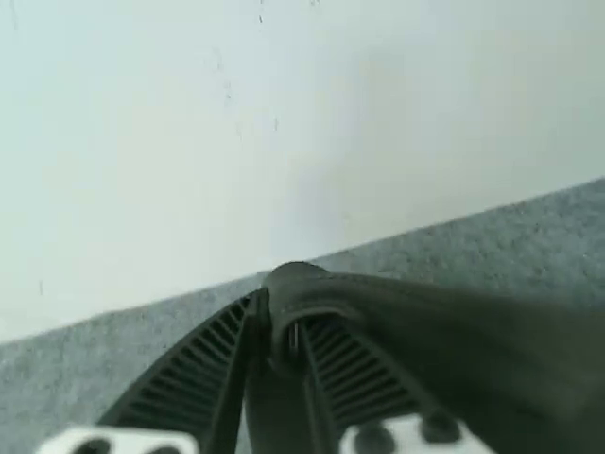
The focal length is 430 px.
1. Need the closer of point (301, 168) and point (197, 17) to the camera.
point (197, 17)
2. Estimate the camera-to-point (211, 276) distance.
33.0 centimeters
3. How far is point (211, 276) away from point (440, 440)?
27.4 centimeters
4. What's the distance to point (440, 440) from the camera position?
7.2 centimeters
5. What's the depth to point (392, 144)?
28.7 centimeters
